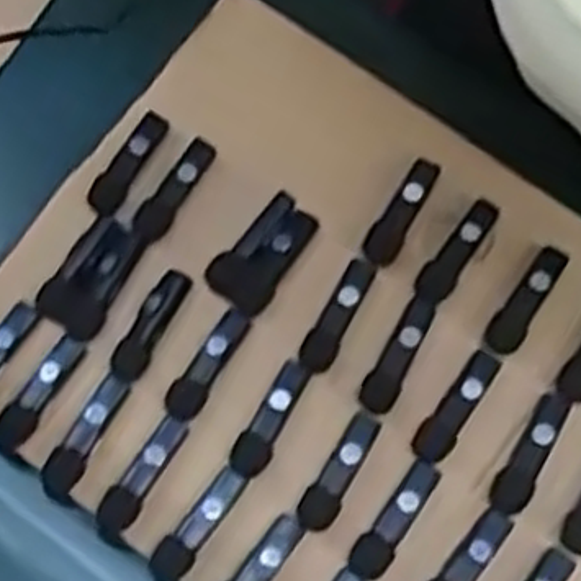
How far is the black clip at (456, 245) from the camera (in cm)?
57.9
